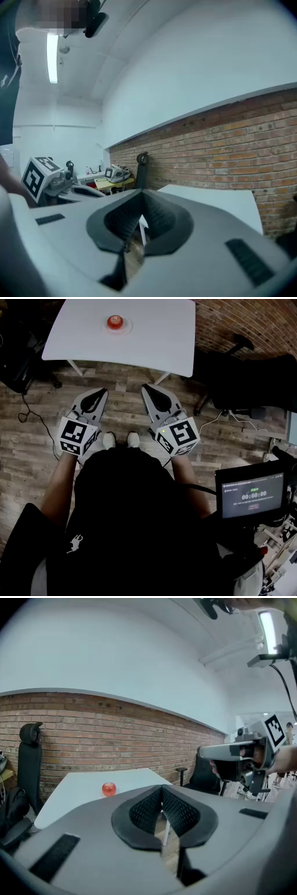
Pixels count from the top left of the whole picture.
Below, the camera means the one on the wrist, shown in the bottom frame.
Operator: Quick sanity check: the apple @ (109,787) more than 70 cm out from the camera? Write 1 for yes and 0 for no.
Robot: 0
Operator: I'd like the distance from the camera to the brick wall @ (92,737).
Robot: 71.2 cm, roughly.
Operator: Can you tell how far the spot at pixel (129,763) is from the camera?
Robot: I'd say 88.2 cm.
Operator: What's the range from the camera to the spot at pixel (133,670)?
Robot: Somewhere near 66.2 cm.
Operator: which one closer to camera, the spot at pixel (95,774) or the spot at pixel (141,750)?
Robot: Going with the spot at pixel (95,774).
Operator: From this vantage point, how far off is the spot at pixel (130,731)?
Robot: Approximately 86.0 cm.
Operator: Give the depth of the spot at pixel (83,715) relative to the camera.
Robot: That's 65.8 cm.
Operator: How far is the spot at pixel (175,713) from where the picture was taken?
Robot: 98.5 cm from the camera.
